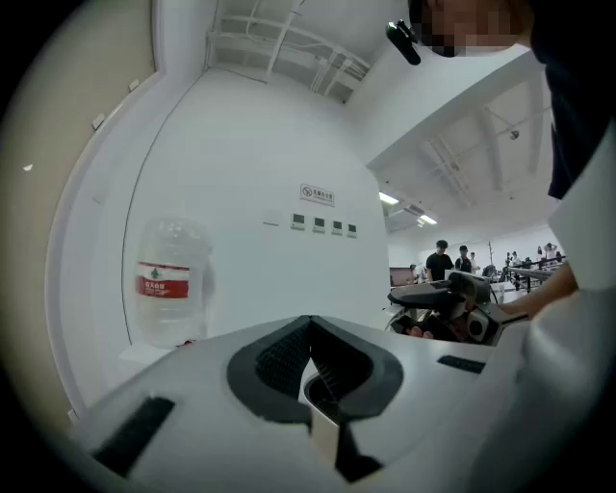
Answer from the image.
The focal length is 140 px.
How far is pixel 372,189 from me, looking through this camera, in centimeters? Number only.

106.9

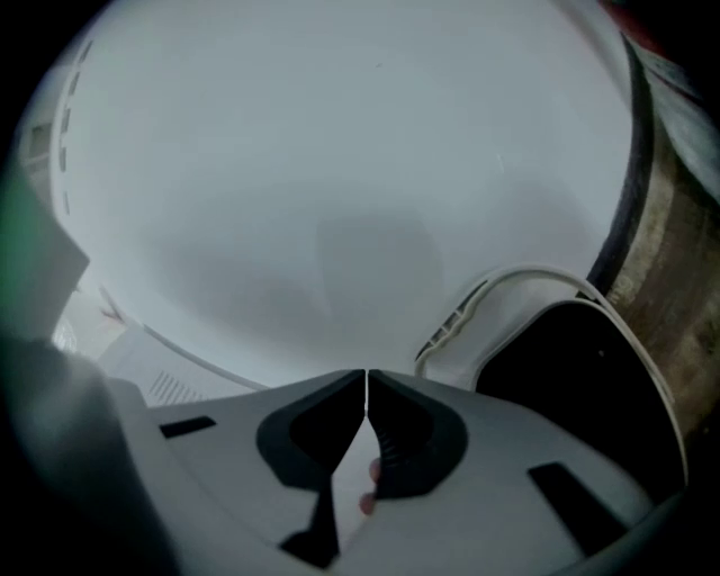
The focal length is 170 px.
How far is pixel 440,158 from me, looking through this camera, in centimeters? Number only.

9.3

